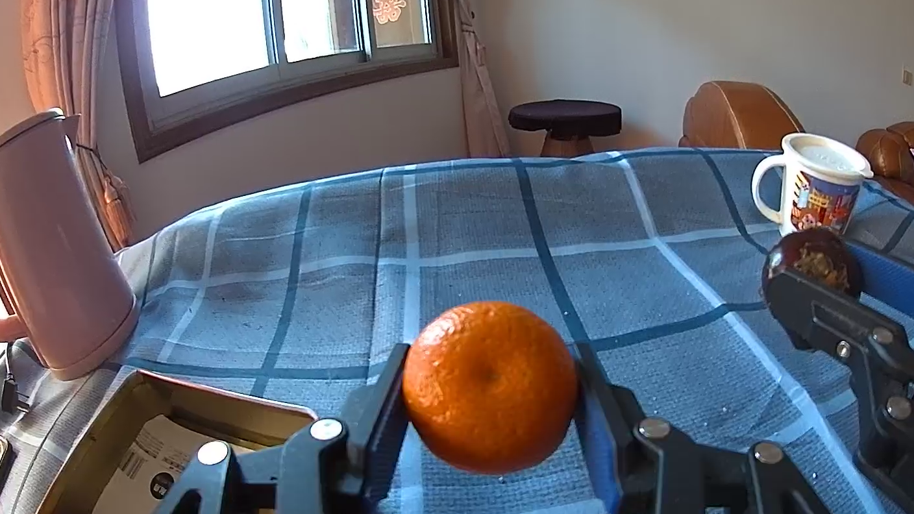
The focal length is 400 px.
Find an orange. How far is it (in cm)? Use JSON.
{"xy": [491, 386], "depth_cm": 8.7}
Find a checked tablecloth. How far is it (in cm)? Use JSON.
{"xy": [476, 224], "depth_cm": 32.8}
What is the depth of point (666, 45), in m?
1.913
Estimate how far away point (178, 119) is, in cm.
82.8
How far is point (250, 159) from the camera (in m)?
1.068
